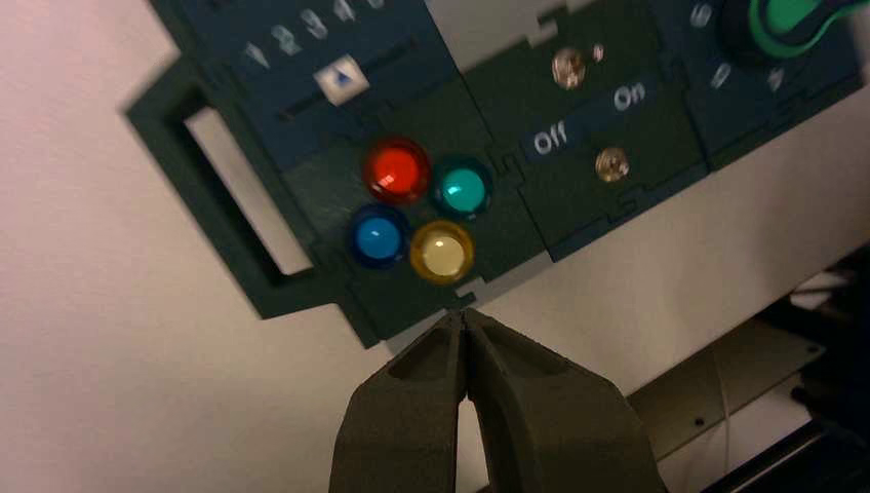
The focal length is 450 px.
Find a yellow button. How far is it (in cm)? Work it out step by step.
Pixel: (441, 254)
Edges: (438, 284), (446, 220)
Span in pixels = sqrt((446 - 438)**2 + (284 - 220)**2) = 64 px
True span ~ 3.3 cm
Distance from the camera = focal length * true span / span in pixels = 450 * 3.3 / 64 = 23.2 cm
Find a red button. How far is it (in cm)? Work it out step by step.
Pixel: (396, 171)
Edges: (363, 171), (430, 171)
Span in pixels = 430 - 363 = 67 px
True span ~ 3.2 cm
Distance from the camera = focal length * true span / span in pixels = 450 * 3.2 / 67 = 21.5 cm
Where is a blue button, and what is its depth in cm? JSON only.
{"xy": [378, 236], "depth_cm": 21.5}
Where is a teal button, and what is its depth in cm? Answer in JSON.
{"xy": [462, 189], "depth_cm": 21.5}
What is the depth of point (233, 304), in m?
0.308
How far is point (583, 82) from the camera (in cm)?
22.2
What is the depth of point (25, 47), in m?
0.267
